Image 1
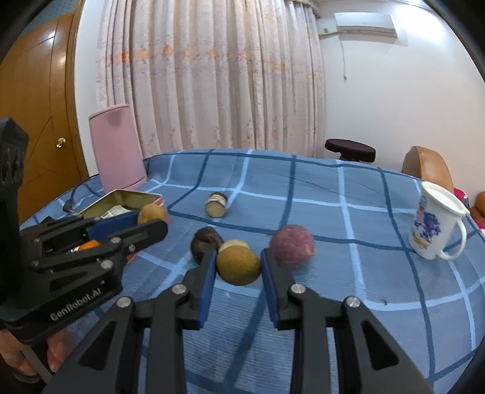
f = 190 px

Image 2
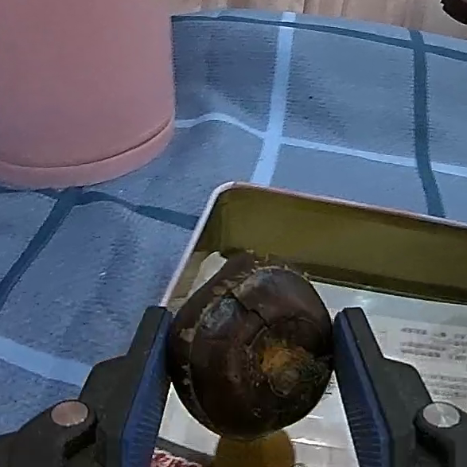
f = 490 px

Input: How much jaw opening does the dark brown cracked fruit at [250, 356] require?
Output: 41mm.
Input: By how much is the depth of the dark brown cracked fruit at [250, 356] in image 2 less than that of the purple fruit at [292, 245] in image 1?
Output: 77mm.
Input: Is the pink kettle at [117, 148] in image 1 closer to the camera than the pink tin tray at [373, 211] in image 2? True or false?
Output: False.
